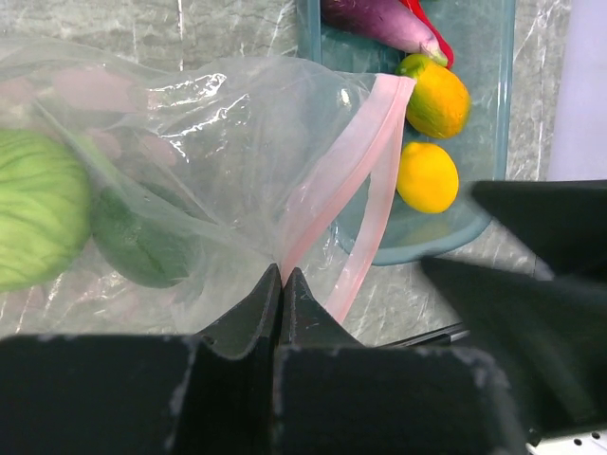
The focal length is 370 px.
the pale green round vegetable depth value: 21.4 cm
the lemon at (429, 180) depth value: 40.3 cm
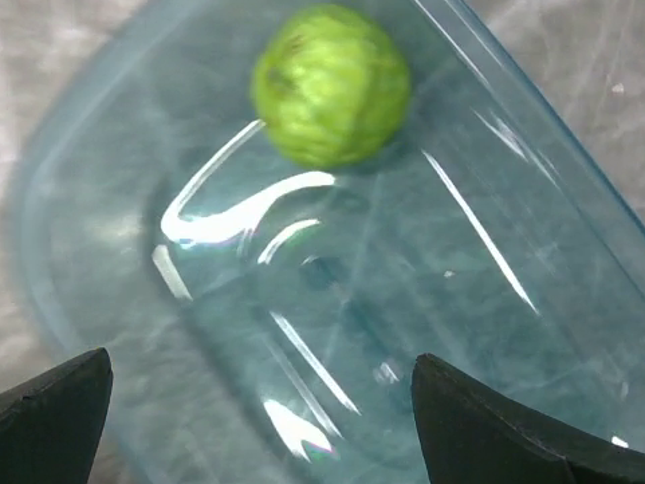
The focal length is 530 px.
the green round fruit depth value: 22.2 cm
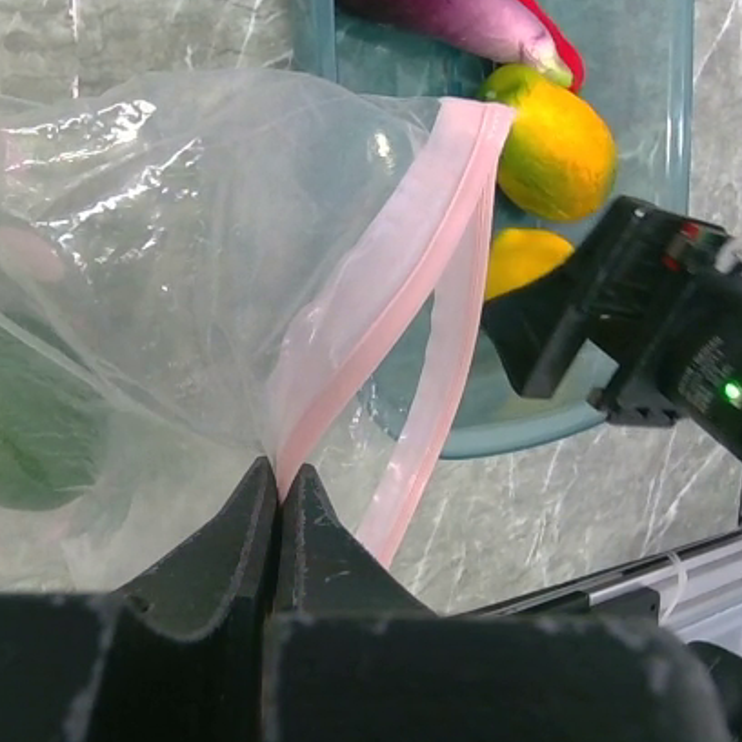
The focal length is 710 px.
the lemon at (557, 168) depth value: 39.5 cm
